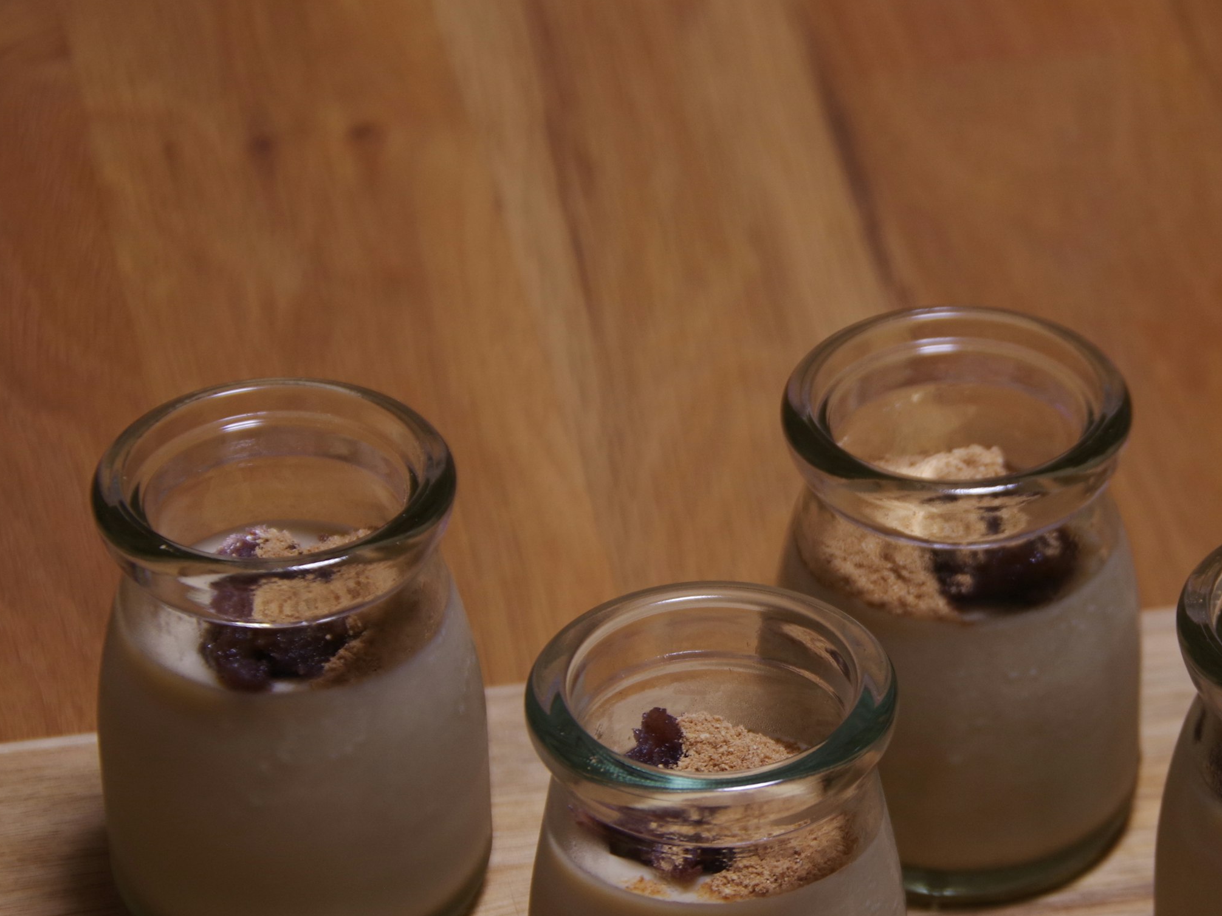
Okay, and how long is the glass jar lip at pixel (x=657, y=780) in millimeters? 53
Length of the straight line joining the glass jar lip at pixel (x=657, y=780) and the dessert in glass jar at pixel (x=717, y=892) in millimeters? 20
